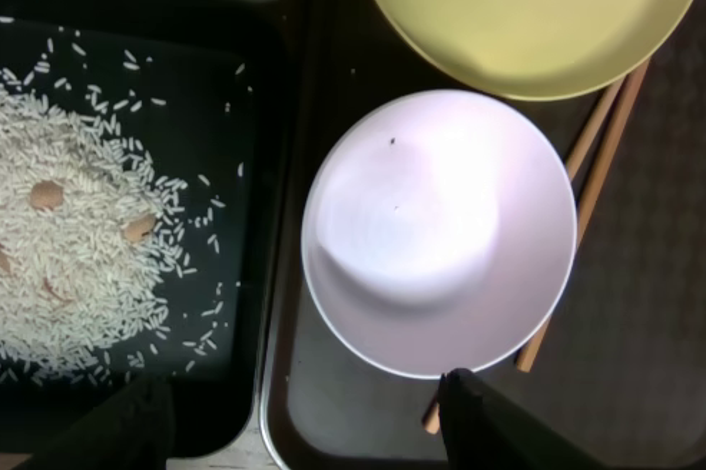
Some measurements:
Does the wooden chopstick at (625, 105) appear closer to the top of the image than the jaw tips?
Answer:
yes
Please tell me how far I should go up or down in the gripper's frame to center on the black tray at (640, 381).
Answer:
123 millimetres down
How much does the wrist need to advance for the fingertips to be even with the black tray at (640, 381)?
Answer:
approximately 130 millimetres
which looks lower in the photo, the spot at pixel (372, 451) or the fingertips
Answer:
the spot at pixel (372, 451)
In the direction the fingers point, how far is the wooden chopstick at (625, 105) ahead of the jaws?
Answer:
approximately 178 millimetres
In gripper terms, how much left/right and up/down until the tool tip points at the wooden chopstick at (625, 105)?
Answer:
171 millimetres right, then 24 millimetres up
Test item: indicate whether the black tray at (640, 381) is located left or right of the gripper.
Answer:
right
